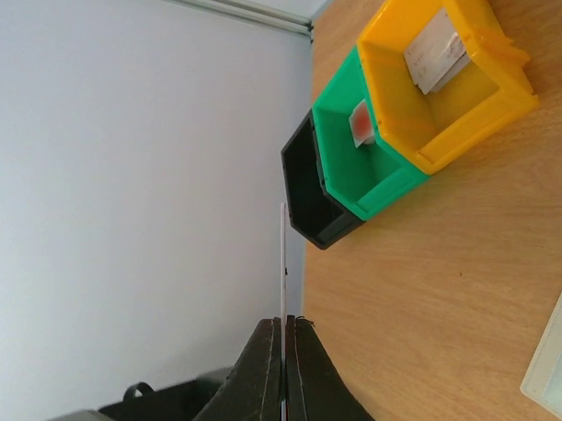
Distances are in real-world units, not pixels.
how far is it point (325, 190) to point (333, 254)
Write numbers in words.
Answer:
Sixteen centimetres
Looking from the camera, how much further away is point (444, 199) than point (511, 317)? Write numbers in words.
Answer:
Eight centimetres
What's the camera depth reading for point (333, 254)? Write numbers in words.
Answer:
Sixty centimetres
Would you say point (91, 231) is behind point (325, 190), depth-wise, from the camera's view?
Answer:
Yes
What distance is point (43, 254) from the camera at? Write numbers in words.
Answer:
Fifty-nine centimetres
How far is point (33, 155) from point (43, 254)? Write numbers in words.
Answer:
Sixteen centimetres
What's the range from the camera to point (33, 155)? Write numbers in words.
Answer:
Fifty-nine centimetres
